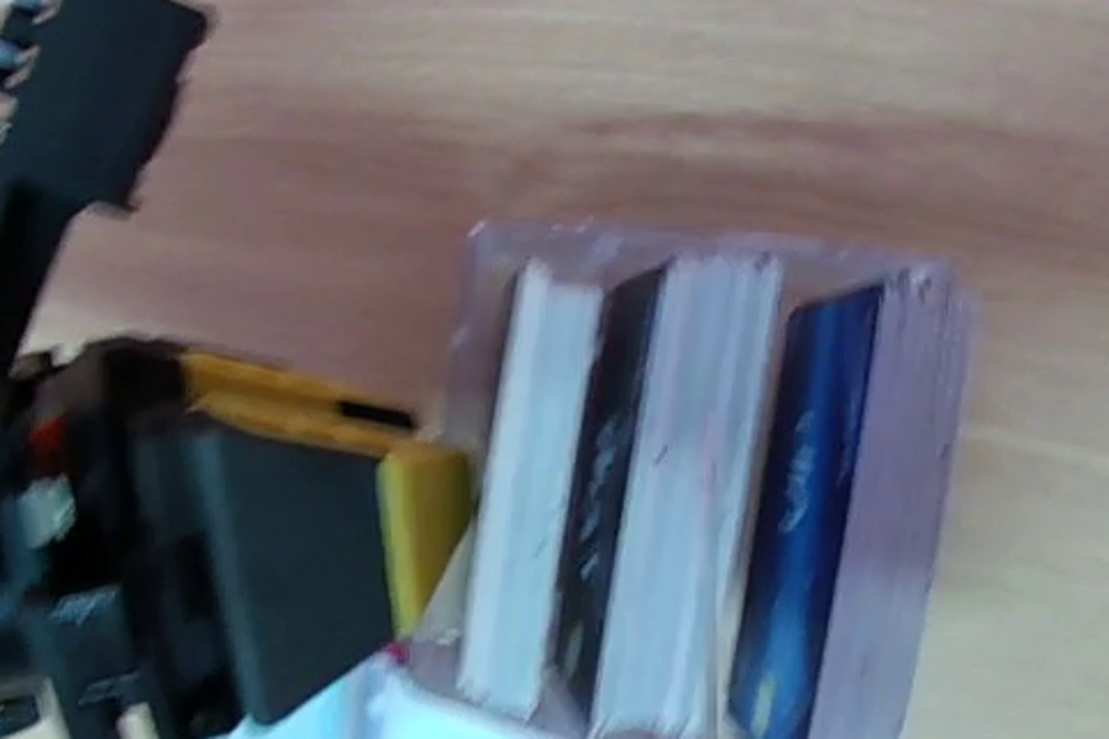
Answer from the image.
- narrower than 3 cm, the pale card at (x=516, y=473)?
[1] No
[2] Yes
- 2
- In the real world, how long is the pale card at (x=516, y=473)?
[1] 8 cm
[2] 4 cm
- 1
- In this picture, how far from the camera is the pale card at (x=516, y=473)?
[1] 38 cm
[2] 18 cm
- 2
